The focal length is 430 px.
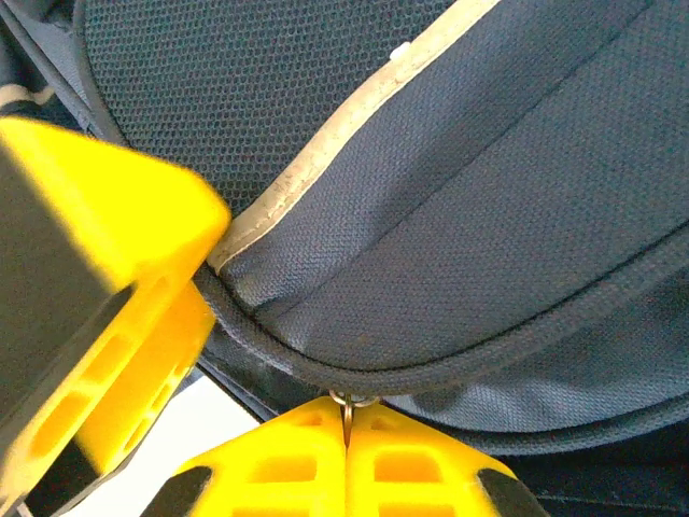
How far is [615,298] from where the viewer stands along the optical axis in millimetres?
65

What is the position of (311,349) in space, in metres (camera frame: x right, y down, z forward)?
(-0.006, 0.017, 0.083)

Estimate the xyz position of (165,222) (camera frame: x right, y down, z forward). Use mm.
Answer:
(-29, -6, 69)

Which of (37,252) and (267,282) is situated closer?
(37,252)

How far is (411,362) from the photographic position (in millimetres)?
76

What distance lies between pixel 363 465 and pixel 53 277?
0.170 feet

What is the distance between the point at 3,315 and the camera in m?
0.053

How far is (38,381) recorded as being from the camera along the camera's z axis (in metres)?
0.052

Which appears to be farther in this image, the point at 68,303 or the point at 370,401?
the point at 370,401

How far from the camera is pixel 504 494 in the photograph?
57mm

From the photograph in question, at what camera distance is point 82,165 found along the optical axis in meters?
0.065

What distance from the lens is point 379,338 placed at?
0.079 meters

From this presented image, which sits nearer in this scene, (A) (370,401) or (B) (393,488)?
(B) (393,488)

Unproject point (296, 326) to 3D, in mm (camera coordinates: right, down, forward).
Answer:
(-10, 13, 86)

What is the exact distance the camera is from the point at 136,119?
10.1cm

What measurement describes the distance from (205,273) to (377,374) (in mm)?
41

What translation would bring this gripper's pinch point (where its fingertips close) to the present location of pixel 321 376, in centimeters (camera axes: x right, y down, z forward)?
(-0.5, -1.4, -1.3)

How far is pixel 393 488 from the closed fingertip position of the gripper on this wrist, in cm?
3.5

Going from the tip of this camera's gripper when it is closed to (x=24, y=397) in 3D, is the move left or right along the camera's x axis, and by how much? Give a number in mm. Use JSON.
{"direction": "left", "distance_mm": 39}

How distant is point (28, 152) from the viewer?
6.1 centimetres

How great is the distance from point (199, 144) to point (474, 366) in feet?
0.236

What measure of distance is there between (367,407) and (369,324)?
0.018 metres
